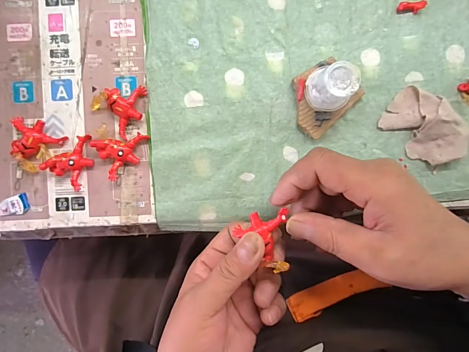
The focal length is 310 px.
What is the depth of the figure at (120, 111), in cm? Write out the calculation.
Edge pixels: (94, 96), (146, 96)
Actual size ~ 4.7 cm
Size in the image = 146 - 94 = 52 px
Depth = focal length * actual size / size in the image = 310 * 4.7 / 52 = 28.0 cm
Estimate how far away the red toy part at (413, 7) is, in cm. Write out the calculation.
Edge pixels: (396, 8), (426, 6)
Actual size ~ 2.7 cm
Size in the image = sqrt((426 - 396)**2 + (8 - 6)**2) = 30 px
Depth = focal length * actual size / size in the image = 310 * 2.7 / 30 = 27.9 cm
